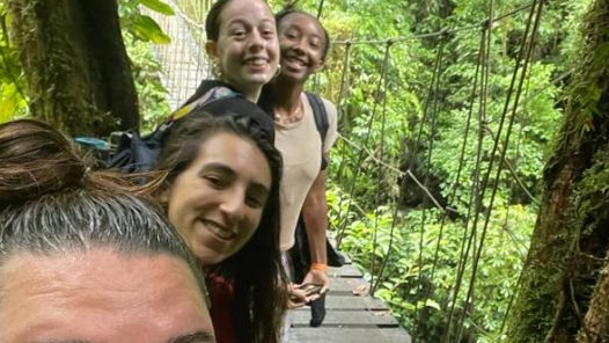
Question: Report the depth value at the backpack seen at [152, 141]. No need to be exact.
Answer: 7 ft.

